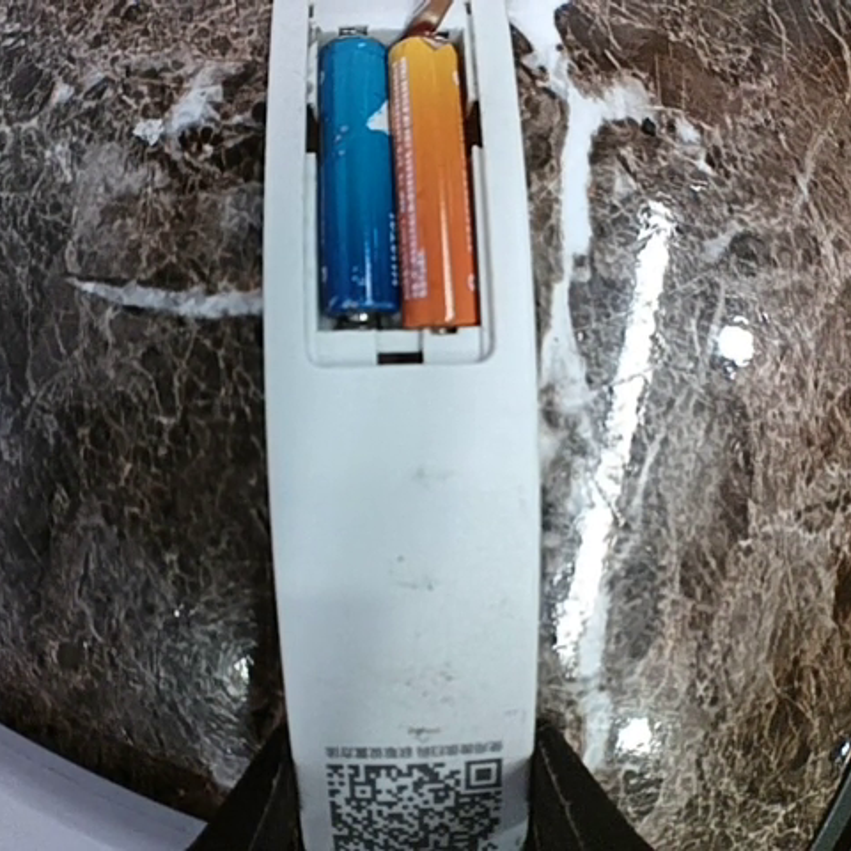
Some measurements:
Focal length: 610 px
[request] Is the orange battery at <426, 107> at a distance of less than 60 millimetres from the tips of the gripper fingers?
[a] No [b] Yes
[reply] [a]
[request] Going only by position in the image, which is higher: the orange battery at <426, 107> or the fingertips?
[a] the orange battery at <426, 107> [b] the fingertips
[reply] [a]
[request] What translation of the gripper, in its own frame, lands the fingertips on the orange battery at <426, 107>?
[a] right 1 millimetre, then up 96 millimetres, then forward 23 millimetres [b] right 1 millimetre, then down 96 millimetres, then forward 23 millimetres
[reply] [a]
